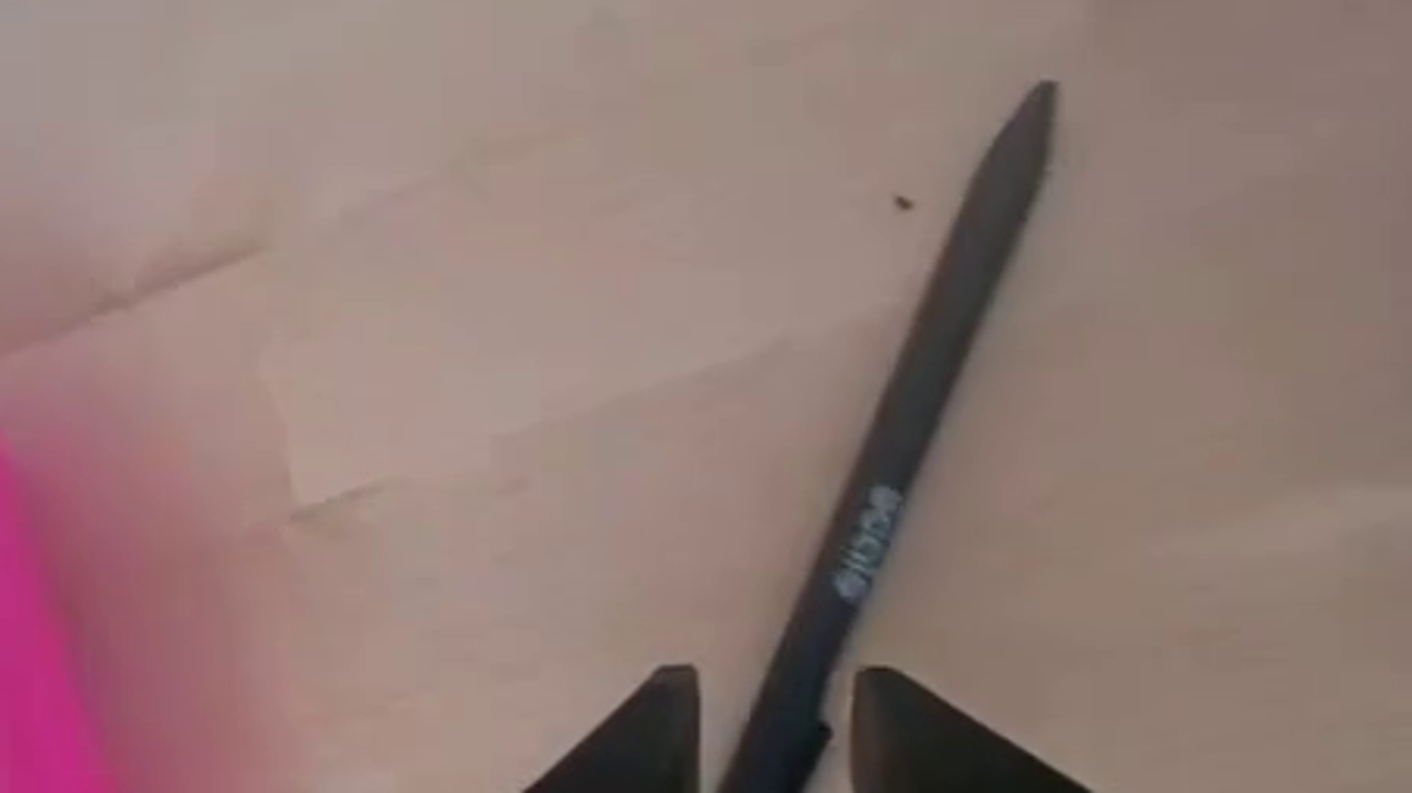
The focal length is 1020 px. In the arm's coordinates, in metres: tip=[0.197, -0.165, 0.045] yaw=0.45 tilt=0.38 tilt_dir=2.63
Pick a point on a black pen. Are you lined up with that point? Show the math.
Black pen: pixel (894, 507)
Spot straight below the gripper: (835, 629)
Offset right in the picture ≈ 0.008 m
Offset up in the picture ≈ 0.019 m
Picture right, in the arm's axes = (cos(yaw), sin(yaw)) = (cos(0.45), sin(0.45)) = (0.900, 0.435)
Picture up, in the arm's axes = (-sin(yaw), cos(yaw)) = (-0.435, 0.900)
Move = offset right × picture right + offset up × picture up = 0.008 × (0.900, 0.435) + 0.019 × (-0.435, 0.900) = (-0.001, 0.021) m
New position = tip + move = (0.197, -0.165) + (-0.001, 0.021) = (0.196, -0.144) m
Length of the move = √((-0.001)² + 0.021²) = 0.021 m
Lined up (within 0.02 m)? 0.021 ≥ 0.02, so no
